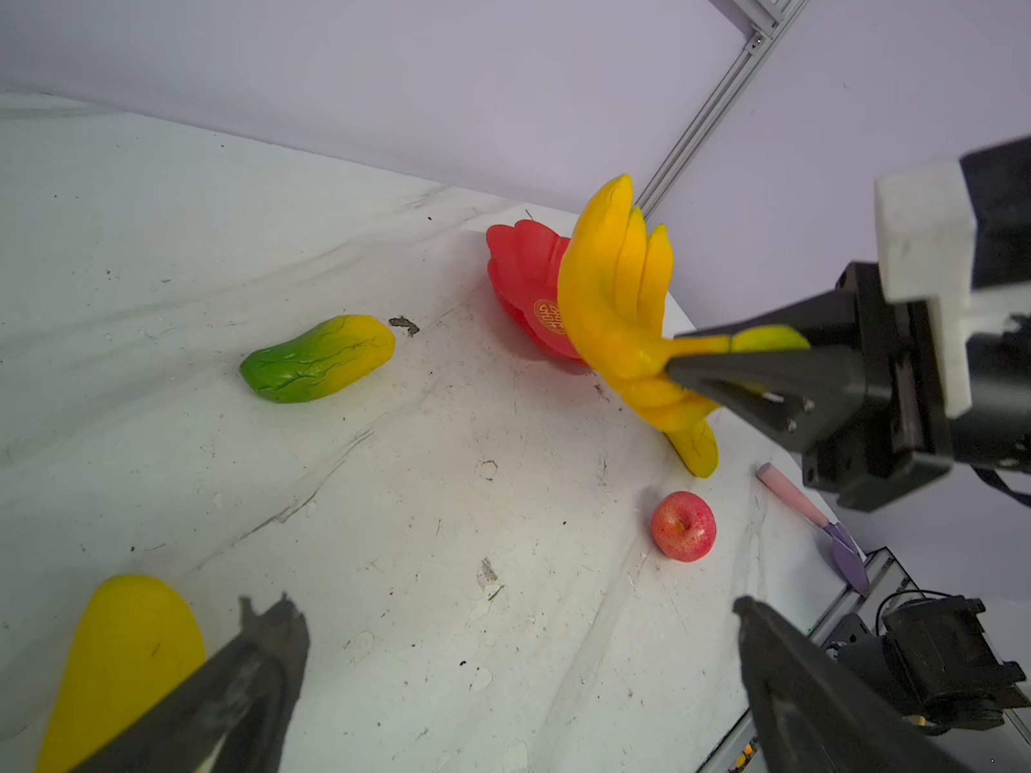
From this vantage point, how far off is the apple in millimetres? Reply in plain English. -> Approximately 420 mm.
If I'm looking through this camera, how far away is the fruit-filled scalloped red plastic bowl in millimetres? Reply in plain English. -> Roughly 609 mm from the viewpoint.
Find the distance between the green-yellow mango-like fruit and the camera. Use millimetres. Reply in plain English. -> The camera is 325 mm from the green-yellow mango-like fruit.
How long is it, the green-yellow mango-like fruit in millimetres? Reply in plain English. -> I'd say 114 mm.
